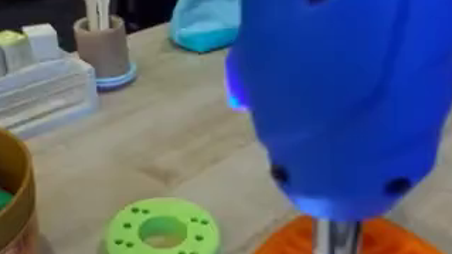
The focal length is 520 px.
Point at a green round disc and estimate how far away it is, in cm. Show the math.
Pixel: (163, 230)
Opposite edges: (105, 244), (218, 244)
Size in the image = 218 − 105 = 113 px
True size ≈ 8.5 cm
Distance = focal length × true size / size in the image = 520 × 8.5 / 113 = 39.1 cm
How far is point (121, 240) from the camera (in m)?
0.388
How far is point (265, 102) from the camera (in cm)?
10.4
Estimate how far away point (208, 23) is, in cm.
70.4
